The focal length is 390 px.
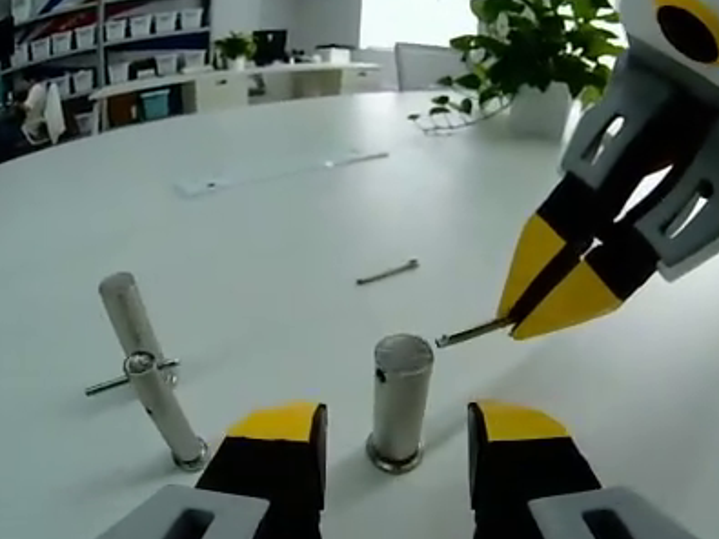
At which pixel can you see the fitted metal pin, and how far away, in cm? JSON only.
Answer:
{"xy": [150, 370], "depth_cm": 11.5}

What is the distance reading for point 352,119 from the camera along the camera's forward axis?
2.584 ft

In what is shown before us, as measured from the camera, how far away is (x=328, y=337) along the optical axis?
0.22 meters

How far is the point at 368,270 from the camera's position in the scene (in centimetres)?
28.4

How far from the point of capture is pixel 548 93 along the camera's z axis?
652mm

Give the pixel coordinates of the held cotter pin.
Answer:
[472,332]

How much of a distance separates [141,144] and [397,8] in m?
3.62

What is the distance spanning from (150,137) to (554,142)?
83.9 centimetres

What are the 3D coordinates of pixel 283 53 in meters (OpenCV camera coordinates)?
(-0.758, -2.013, 3.186)

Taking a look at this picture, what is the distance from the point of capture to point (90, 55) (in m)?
3.31

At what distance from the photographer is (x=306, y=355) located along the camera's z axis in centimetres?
20.9

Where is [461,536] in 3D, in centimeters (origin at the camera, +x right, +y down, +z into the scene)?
(3.7, 10.6, 12.1)

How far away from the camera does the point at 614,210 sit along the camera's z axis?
12.5cm

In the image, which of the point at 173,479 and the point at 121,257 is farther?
the point at 121,257

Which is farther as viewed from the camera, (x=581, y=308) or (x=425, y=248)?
(x=425, y=248)

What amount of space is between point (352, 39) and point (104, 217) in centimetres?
446.1

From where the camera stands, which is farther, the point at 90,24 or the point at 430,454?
the point at 90,24

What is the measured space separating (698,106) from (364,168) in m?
0.42

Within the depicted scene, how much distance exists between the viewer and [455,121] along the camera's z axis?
799 mm
